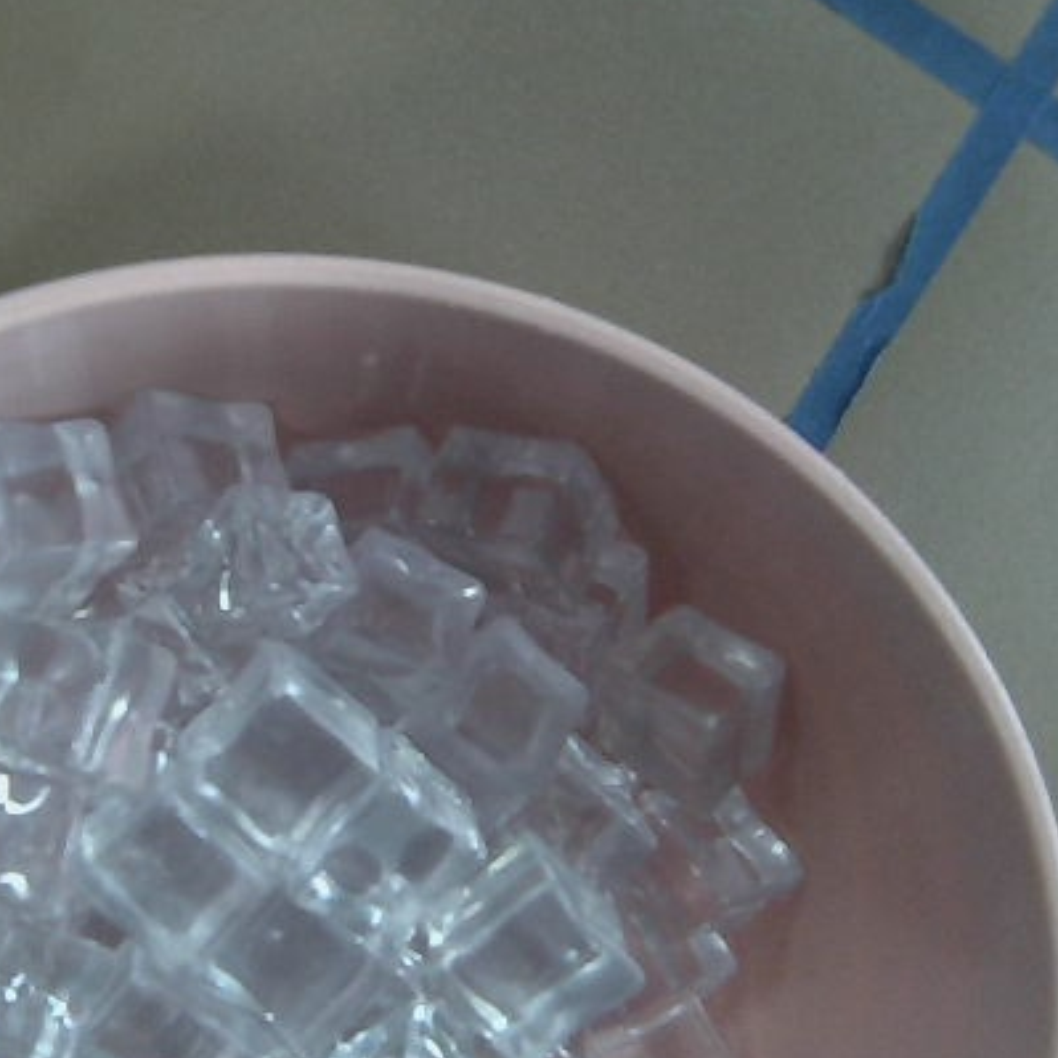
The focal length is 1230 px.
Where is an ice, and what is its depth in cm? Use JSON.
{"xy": [534, 961], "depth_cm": 18.9}
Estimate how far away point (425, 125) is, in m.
0.231
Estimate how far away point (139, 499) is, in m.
0.185
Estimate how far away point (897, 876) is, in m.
0.182
